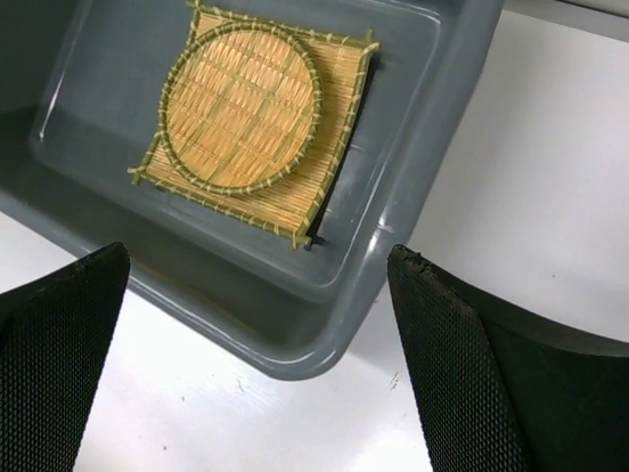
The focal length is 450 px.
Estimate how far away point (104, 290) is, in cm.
12.9
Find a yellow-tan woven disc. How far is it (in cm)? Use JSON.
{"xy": [239, 107], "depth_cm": 46.1}
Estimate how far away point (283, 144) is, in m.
0.44
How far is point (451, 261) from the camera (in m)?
0.42
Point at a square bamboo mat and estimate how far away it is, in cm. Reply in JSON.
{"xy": [342, 136], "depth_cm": 43.8}
